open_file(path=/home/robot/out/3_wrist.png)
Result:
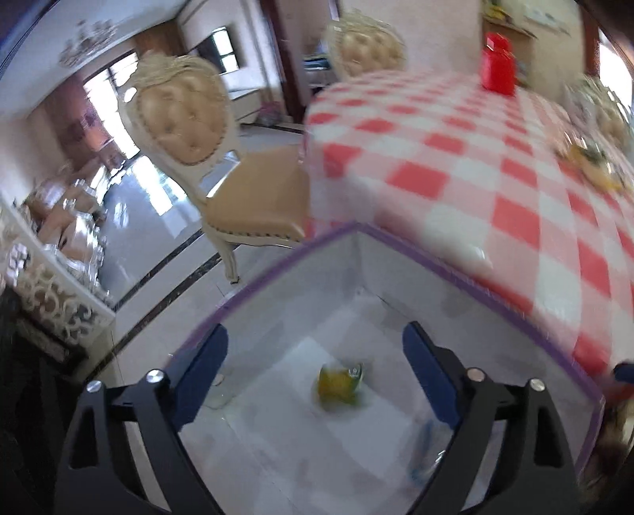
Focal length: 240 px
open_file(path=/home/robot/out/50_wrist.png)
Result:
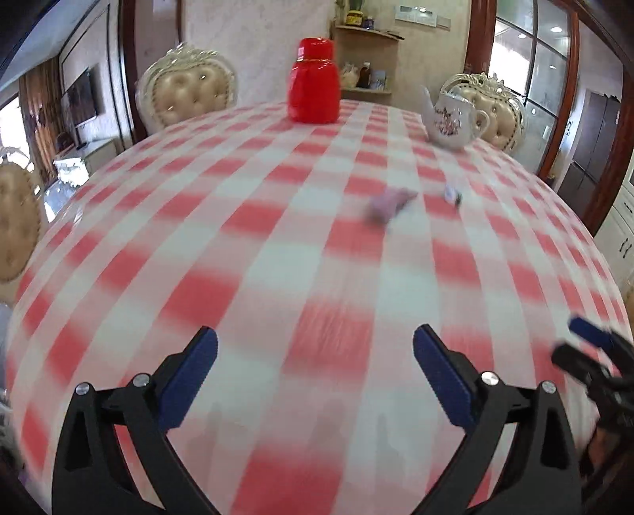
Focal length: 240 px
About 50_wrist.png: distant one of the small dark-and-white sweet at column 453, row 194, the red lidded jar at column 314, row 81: the red lidded jar
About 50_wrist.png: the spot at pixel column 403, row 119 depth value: 690 mm
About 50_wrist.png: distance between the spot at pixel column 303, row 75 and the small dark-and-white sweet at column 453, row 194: 436 mm
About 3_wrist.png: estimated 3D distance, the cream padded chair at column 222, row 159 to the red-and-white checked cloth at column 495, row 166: 975 mm
